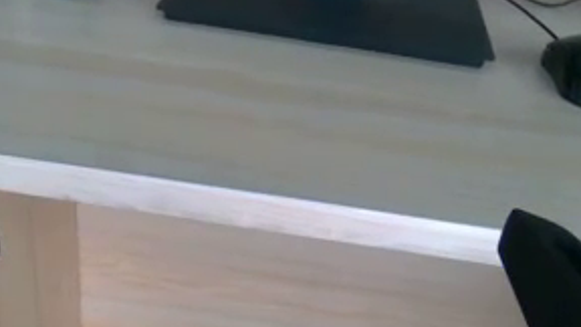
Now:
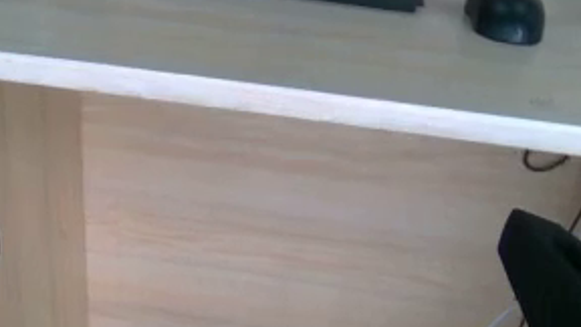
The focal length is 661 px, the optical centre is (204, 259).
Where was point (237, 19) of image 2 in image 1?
[259, 81]
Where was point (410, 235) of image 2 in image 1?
[444, 286]
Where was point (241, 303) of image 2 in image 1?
out of view
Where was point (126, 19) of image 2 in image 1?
[117, 81]
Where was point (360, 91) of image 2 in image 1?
[426, 202]
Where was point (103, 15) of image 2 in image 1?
[89, 75]
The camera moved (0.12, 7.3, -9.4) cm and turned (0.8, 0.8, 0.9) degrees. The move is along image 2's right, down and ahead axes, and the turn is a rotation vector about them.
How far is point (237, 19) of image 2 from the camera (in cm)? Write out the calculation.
Match in image 1: (259, 81)
Lens distortion: small
With the camera's turn undone = (259, 81) rotated by (-0.8, -0.8, -0.9) degrees = (247, 90)
Shift in y = 90 − 19 = 71 px
Pixels from centre = 90 − 259 = -169 px
Depth = (focal length × move down − pixels from centre × move ahead) / shift = (661 × 7.3 − (-169) × (-9.4)) / 71 = (4825.3 − 1588.6) / 71 = 3236.7 / 71 = 45.6 cm
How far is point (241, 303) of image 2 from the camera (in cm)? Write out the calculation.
Match in image 1: out of view, so can't triangulate
Estimated depth ≈ 99.7 cm
